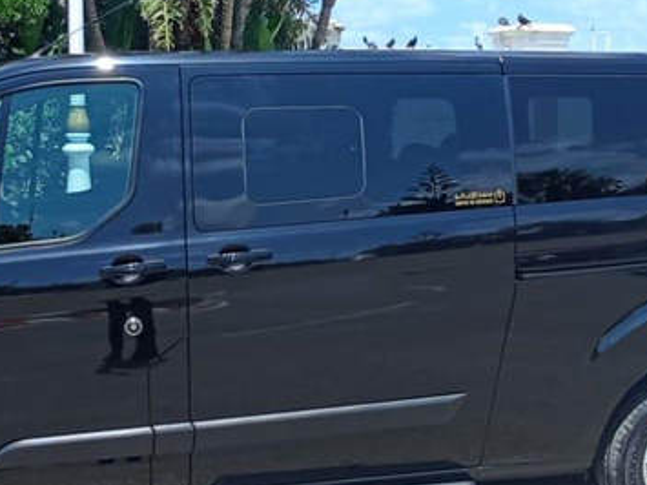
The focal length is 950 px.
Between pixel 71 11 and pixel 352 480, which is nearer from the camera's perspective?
pixel 352 480

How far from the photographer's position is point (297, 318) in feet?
12.5

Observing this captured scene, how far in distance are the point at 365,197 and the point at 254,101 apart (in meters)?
0.60

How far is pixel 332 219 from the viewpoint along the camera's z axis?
386cm

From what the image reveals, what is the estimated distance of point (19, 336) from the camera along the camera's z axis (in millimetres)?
3517

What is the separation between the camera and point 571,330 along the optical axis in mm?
4200

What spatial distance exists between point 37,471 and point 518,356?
2.01 meters

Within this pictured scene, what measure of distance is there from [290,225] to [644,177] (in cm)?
159

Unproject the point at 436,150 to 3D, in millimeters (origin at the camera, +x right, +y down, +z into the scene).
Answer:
(462, -385, 4037)

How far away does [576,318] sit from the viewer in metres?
4.20

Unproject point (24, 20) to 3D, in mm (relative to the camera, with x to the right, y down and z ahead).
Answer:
(-3025, -2247, 9269)

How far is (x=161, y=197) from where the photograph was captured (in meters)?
3.68

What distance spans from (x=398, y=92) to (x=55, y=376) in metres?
1.80

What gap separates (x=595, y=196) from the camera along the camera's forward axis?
423 centimetres

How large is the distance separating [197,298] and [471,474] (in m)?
1.44

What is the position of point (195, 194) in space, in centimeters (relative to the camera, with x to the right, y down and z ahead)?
(-50, -19, 371)

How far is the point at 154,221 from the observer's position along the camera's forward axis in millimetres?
3662

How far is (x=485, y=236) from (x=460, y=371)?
0.56 metres

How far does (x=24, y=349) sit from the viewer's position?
11.6ft

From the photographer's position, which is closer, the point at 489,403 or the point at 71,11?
the point at 489,403

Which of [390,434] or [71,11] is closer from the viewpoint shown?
[390,434]
